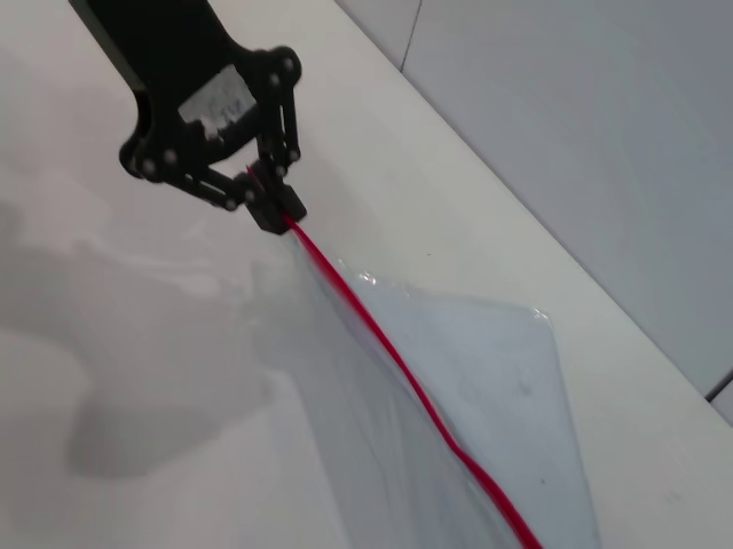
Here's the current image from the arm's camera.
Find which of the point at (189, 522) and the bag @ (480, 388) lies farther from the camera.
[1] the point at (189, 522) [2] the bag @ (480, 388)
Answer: 2
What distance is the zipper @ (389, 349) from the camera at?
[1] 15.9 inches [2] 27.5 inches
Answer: 1
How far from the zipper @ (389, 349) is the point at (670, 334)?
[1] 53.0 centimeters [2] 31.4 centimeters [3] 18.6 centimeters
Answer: 3
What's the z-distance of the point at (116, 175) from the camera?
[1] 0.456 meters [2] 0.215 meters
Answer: 1
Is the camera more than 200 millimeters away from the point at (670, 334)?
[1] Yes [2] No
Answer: 1
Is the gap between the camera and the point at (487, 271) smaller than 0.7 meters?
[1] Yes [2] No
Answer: 1
